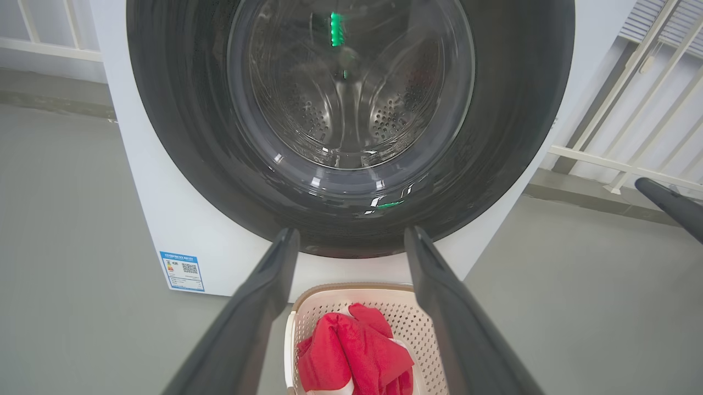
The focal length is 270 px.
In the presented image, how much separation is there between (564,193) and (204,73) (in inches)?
64.22

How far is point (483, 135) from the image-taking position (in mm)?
336

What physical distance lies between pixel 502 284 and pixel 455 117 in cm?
63.2

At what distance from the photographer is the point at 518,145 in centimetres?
32.9

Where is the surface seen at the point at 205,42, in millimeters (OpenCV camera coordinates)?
(-165, -169, 300)

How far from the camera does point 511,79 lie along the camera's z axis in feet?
0.979

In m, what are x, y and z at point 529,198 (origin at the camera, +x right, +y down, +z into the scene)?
(0.884, 0.043, 1.307)

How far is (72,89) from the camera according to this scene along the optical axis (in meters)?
0.993

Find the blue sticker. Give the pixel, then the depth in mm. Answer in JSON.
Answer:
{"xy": [182, 271], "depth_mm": 513}

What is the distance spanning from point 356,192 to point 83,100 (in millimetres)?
1190

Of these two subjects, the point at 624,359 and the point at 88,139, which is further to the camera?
the point at 88,139

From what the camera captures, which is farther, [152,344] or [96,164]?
[96,164]

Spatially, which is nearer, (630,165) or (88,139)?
(88,139)

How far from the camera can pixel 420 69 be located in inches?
13.71

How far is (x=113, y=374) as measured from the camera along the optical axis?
16.17 inches

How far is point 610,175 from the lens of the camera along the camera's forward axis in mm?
1416

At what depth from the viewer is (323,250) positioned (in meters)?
0.433

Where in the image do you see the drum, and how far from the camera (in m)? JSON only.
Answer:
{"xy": [352, 109], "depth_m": 0.391}

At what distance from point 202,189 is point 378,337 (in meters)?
0.345
